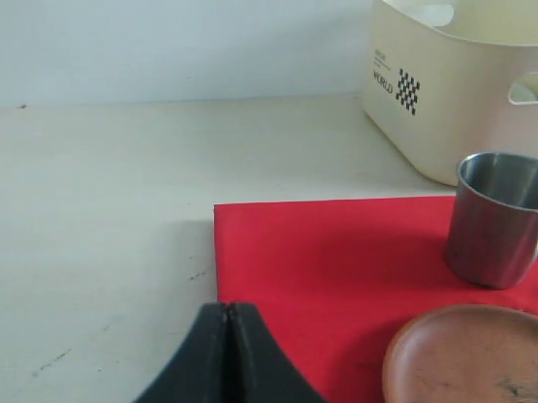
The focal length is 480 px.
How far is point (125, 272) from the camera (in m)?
0.38
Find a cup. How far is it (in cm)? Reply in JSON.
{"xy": [494, 218], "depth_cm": 31.4}
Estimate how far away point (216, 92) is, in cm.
65.2
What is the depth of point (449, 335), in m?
0.31
